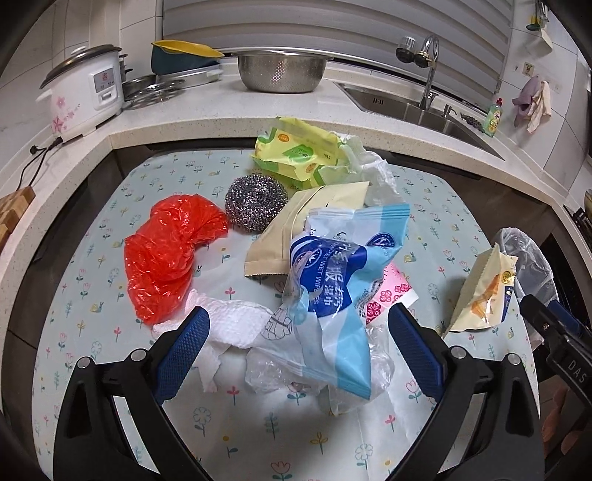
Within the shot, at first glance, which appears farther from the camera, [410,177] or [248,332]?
[410,177]

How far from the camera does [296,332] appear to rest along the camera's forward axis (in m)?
0.118

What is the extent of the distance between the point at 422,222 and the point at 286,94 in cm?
43.8

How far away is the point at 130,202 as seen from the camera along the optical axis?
29.7 centimetres

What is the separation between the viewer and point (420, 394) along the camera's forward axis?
152 millimetres

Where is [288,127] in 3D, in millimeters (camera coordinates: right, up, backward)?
(-14, 181, -336)

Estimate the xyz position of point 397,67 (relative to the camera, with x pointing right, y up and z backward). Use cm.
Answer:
(44.3, 76.0, -71.1)

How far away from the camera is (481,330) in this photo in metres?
0.192

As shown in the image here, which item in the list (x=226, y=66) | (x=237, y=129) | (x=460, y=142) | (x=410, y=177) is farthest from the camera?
(x=226, y=66)

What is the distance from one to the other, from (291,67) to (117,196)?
46.6 centimetres

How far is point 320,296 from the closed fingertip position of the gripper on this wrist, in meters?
0.020

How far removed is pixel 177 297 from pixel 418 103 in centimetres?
105.5

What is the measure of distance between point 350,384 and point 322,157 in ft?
0.932

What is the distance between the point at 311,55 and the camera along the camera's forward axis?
407 mm

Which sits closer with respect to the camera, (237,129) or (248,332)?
(248,332)

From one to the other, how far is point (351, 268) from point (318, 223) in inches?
1.95

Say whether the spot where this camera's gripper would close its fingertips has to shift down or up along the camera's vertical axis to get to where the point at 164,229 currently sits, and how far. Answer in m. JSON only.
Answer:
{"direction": "up", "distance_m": 0.044}

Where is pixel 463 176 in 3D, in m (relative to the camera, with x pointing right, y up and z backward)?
(0.419, 0.162, -0.447)

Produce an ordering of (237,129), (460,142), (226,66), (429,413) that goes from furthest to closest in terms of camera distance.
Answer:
1. (226,66)
2. (460,142)
3. (237,129)
4. (429,413)

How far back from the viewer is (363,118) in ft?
1.337

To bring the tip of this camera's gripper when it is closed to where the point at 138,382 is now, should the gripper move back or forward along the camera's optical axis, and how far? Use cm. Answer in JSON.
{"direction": "back", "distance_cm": 8.0}

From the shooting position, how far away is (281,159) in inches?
12.22

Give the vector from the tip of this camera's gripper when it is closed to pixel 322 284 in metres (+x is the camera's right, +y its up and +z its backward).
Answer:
(0.013, 0.012, 0.013)

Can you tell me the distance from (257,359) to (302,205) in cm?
14.6

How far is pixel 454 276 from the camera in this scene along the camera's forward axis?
24.4 centimetres

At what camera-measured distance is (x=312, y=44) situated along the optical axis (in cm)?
66.1

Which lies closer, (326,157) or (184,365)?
(184,365)
